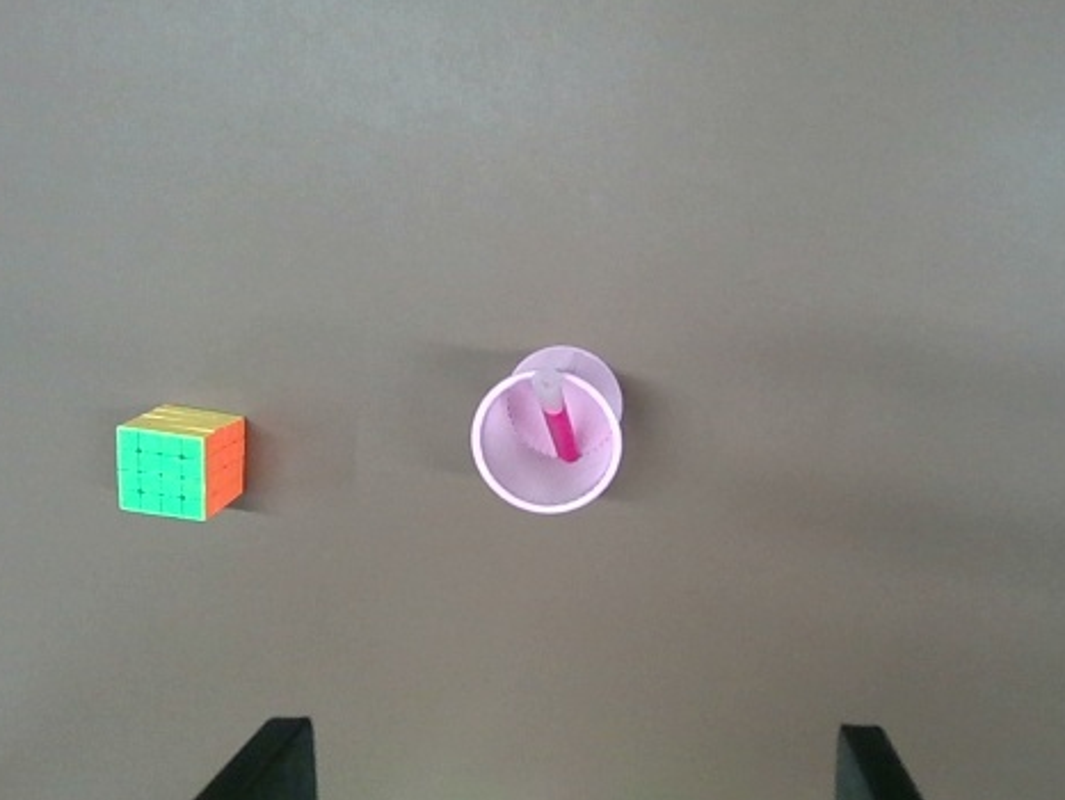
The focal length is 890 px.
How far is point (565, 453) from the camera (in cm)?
61.3
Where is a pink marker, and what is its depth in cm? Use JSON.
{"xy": [547, 382], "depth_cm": 51.2}
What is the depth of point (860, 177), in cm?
57.7
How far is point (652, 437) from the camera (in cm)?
63.2
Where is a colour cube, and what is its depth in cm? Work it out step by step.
Position in the image: (181, 456)
Edge pixels: (180, 405), (180, 517)
Size in the image = 517 - 405 = 112 px
Physical size ~ 8.1 cm
Depth = focal length * physical size / size in the image = 890 * 8.1 / 112 = 64.4 cm
